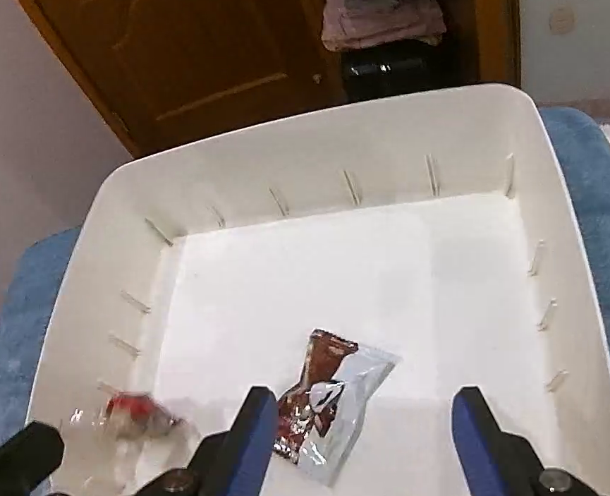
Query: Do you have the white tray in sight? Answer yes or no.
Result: Yes
